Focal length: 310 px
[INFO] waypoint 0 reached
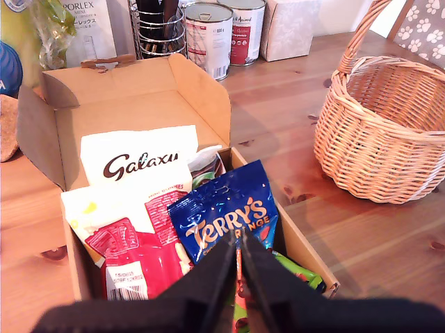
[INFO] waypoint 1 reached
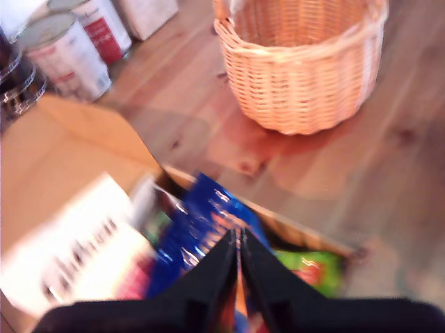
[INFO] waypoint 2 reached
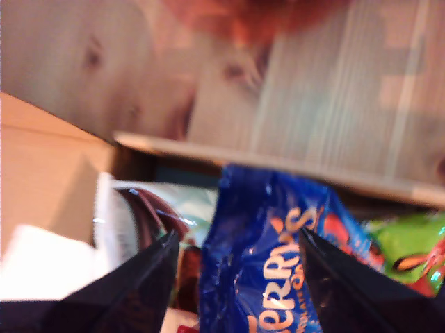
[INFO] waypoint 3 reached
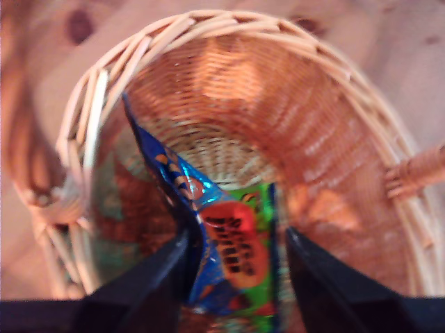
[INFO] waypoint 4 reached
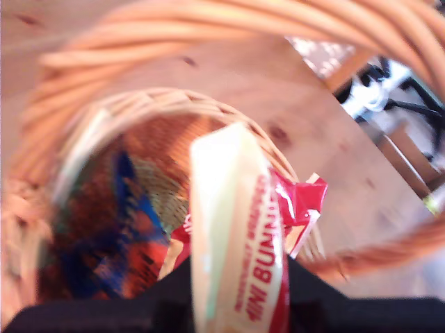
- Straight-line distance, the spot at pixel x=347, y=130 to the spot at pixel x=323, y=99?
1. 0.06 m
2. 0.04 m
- 1. 0.06 m
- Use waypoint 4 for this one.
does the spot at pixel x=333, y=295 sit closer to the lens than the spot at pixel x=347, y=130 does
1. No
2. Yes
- 2. Yes
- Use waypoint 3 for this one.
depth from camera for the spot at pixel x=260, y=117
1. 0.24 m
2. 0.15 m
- 1. 0.24 m
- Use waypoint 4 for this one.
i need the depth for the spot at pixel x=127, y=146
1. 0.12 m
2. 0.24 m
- 2. 0.24 m
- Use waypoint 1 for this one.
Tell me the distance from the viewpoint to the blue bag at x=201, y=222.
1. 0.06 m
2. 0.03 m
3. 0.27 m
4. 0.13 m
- 3. 0.27 m
